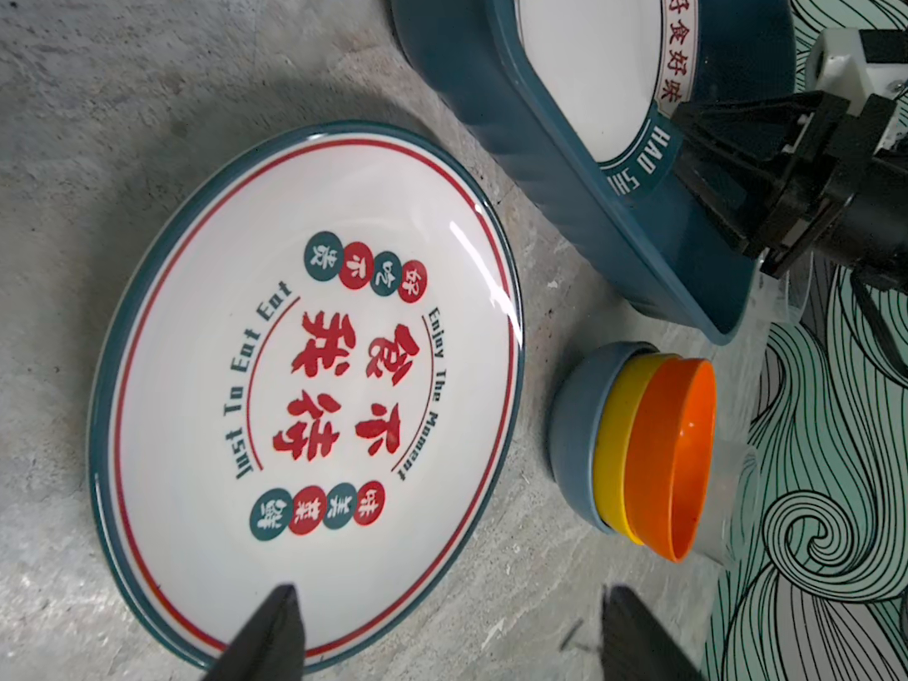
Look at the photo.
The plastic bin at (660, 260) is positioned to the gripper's right.
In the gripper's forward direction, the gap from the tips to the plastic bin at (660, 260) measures 20.5 centimeters.
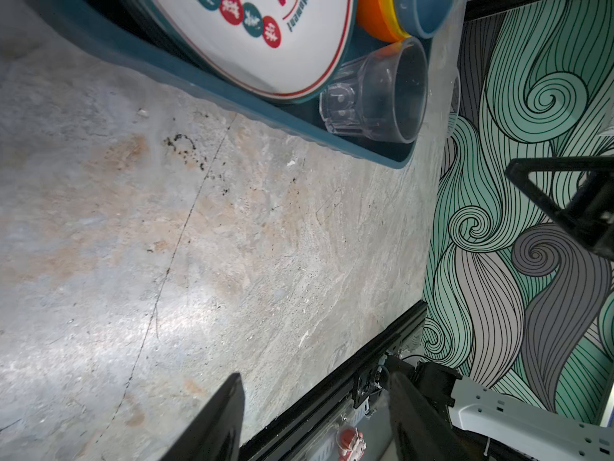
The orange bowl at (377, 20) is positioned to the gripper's right.
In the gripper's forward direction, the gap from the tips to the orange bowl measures 25.4 centimeters.
